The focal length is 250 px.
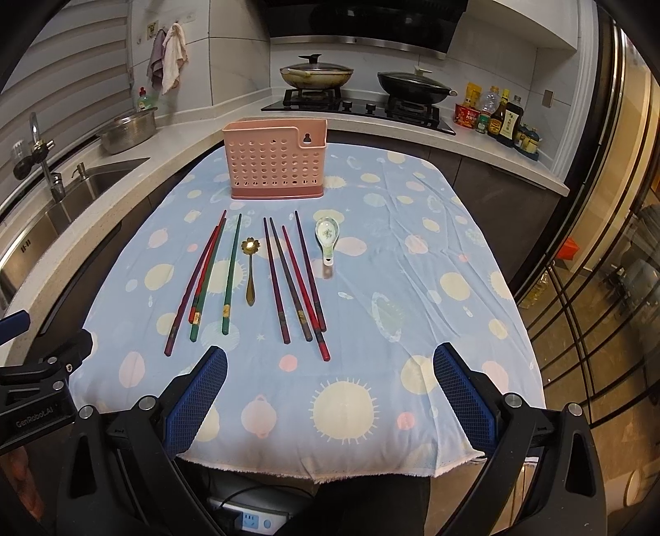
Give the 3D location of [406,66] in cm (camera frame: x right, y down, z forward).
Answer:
(38.0, -107.2, 92.9)

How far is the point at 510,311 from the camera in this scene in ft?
1.066

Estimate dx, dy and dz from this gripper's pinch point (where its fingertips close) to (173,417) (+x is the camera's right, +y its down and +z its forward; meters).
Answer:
(-0.052, 0.009, -0.067)

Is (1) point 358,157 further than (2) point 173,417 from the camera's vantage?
Yes

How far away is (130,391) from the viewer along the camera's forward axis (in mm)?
205

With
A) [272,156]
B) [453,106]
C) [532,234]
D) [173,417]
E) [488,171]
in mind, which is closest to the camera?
[173,417]

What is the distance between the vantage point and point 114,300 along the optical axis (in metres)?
0.284

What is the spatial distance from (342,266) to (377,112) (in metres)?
0.808

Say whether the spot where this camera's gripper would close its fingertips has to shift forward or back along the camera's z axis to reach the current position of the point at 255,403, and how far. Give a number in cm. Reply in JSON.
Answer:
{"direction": "forward", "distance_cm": 9.6}

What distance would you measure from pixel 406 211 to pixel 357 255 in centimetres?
17.1

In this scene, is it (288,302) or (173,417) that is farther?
(288,302)

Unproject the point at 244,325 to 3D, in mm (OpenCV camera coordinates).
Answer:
(-103, 56, 286)

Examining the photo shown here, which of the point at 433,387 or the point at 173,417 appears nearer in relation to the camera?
the point at 173,417

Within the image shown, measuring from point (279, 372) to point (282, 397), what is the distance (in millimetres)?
28

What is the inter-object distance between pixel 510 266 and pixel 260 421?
1265 mm

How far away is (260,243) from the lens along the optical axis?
0.383m

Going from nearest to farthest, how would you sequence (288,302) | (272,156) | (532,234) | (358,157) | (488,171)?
(288,302)
(272,156)
(358,157)
(488,171)
(532,234)

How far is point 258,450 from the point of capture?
195 millimetres

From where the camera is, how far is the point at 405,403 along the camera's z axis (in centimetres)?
23.4

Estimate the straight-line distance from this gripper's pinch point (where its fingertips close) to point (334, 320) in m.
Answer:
0.171

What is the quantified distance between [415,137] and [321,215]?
0.544 metres

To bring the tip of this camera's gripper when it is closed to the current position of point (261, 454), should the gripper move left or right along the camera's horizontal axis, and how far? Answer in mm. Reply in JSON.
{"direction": "left", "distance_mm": 67}

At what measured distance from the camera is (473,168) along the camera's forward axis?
0.758 m

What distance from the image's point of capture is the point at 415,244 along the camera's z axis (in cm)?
40.5

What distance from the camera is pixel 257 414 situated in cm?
21.8

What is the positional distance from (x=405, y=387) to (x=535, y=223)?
1.063 meters

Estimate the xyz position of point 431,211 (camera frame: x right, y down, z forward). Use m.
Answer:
(0.202, -0.133, 0.481)
